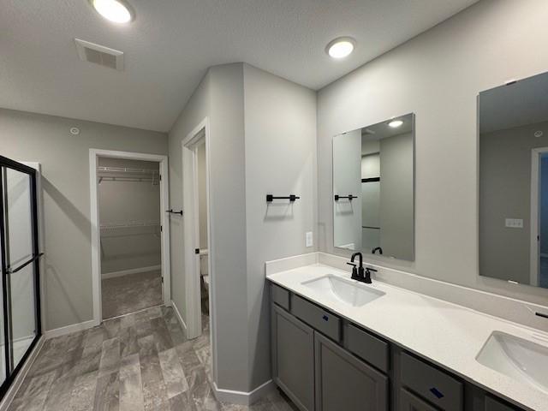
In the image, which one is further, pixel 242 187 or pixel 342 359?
pixel 242 187

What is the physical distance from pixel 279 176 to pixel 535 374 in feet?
5.40

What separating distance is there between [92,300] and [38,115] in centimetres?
223

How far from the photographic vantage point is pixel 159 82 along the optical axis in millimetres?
1920

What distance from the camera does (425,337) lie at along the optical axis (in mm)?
957

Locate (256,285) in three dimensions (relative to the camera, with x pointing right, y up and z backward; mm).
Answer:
(-134, -612, -1709)

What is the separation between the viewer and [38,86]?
1917 millimetres

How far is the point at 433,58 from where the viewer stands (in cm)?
133

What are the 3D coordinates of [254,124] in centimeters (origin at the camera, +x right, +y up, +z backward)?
(-14, 61, -168)

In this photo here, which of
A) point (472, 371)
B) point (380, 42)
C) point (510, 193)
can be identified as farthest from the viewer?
point (380, 42)

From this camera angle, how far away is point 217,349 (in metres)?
1.74

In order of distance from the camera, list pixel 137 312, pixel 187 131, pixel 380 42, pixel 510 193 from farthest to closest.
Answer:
1. pixel 137 312
2. pixel 187 131
3. pixel 380 42
4. pixel 510 193

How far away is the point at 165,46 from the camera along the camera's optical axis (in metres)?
1.47

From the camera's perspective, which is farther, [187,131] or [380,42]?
[187,131]

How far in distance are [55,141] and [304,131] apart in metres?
2.84

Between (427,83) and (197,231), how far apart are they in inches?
90.0

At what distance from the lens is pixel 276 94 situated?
1.82 meters

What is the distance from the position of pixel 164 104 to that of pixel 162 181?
1201 millimetres

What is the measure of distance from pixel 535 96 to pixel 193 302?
9.75 feet

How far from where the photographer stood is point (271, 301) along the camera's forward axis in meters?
1.75

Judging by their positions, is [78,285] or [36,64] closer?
[36,64]

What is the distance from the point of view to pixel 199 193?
3473 millimetres

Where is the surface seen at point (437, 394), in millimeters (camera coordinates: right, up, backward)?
(613, -706, -836)
